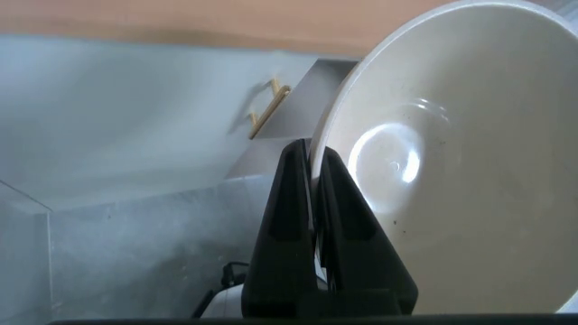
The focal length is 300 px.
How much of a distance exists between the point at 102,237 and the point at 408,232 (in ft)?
2.781

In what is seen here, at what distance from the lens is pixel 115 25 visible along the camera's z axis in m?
0.188

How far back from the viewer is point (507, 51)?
131 millimetres

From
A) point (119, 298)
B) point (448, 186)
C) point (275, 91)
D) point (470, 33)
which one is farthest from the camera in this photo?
point (119, 298)

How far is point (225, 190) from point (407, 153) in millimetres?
847

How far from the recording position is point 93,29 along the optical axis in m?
0.181

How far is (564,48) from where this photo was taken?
0.119 m

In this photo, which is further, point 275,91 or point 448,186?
point 275,91

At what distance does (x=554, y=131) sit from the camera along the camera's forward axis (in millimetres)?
141

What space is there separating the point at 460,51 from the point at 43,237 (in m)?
0.888

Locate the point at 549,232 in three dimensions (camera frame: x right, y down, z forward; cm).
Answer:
(12.9, 3.3, 14.2)

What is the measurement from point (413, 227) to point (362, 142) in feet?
0.195

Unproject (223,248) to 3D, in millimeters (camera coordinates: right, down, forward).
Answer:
(-201, 262, 920)

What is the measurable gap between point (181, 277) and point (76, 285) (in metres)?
0.256

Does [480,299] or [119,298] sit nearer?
[480,299]

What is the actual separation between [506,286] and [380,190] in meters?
0.076

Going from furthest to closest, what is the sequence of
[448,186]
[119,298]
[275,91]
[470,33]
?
[119,298] > [275,91] > [448,186] > [470,33]

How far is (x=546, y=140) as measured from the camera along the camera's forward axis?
0.145 m

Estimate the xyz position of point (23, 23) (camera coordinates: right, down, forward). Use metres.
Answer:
(-0.151, -0.081, 0.165)

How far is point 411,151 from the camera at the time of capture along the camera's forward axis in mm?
170

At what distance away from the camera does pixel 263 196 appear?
1.023 m

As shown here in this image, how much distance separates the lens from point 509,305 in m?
0.137

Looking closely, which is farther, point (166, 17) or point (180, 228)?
point (180, 228)
